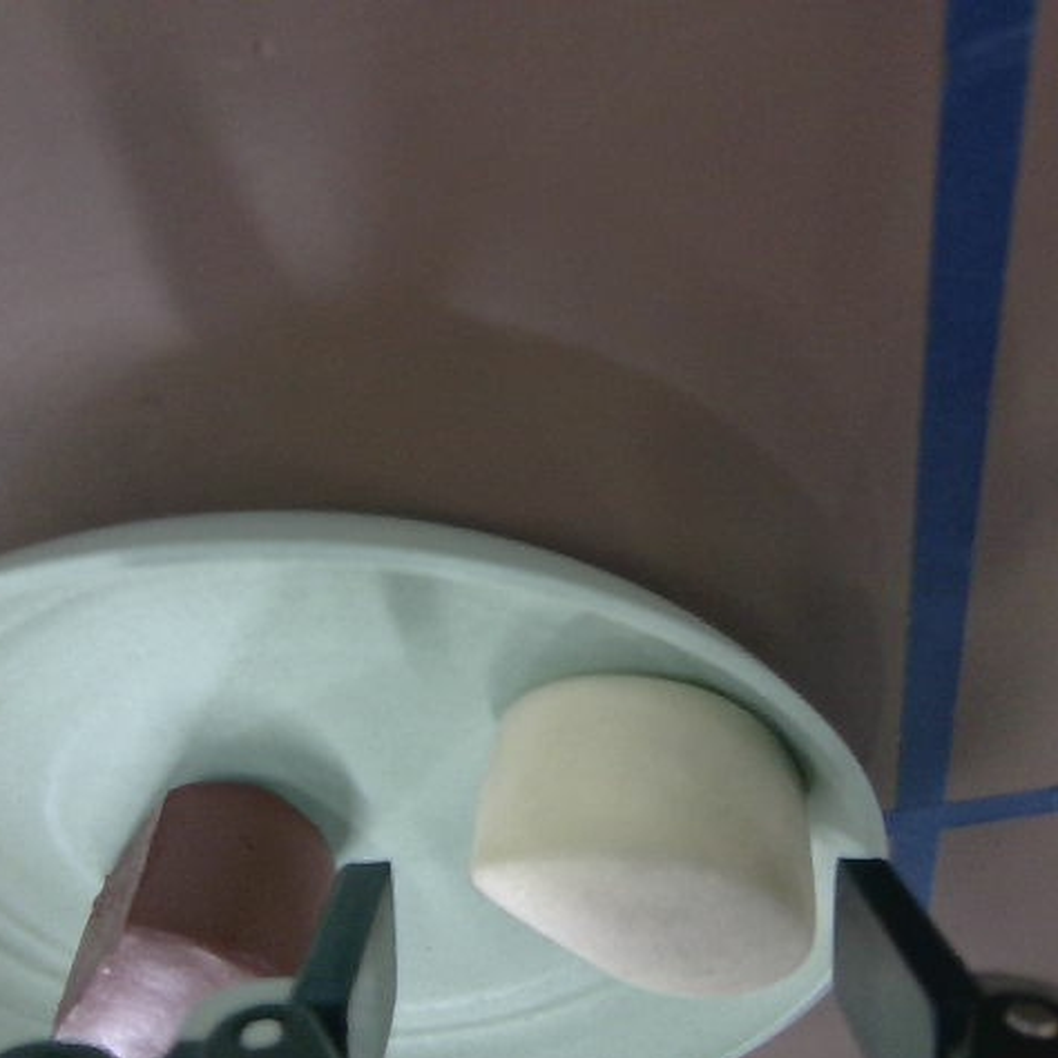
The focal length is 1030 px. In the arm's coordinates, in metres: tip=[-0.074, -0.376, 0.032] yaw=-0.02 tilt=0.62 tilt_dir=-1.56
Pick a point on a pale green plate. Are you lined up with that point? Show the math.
Pale green plate: pixel (333, 659)
Spot straight below the gripper: (610, 909)
Error right in the image ≈ -0.043 m
Error up in the image ≈ 0.023 m
Image right, in the arm's axes = (cos(yaw), sin(yaw)) = (cos(-0.02), sin(-0.02)) = (1.000, -0.020)
Image up, in the arm's axes = (-sin(yaw), cos(yaw)) = (0.020, 1.000)
Move = error right · image right + error up · image up = -0.043 · (1.000, -0.020) + 0.023 · (0.020, 1.000) = (-0.043, 0.024) m
New position = tip + move = (-0.074, -0.376) + (-0.043, 0.024) = (-0.117, -0.352) m
Length of the move = √((-0.043)² + 0.024²) = 0.049 m
Lined up (within 0.02 m)? 0.049 ≥ 0.02, so no
